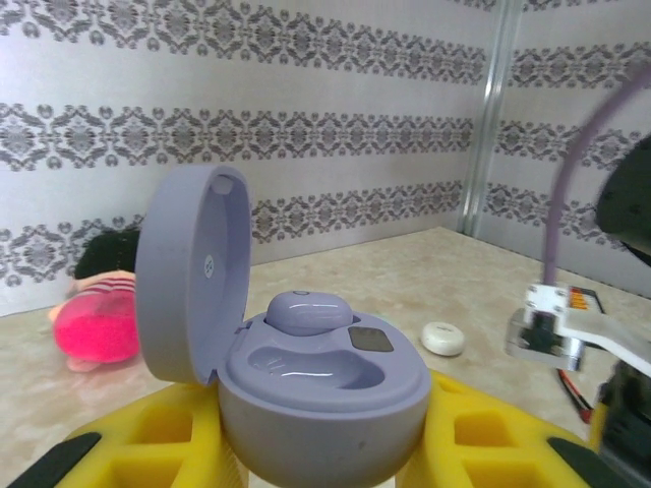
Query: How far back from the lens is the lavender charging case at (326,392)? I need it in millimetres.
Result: 61 millimetres
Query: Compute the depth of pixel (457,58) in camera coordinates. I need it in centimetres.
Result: 76.9 centimetres
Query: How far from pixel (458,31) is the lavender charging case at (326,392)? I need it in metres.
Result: 0.852 metres
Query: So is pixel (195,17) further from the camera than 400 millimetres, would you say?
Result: yes
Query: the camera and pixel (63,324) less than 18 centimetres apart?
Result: no
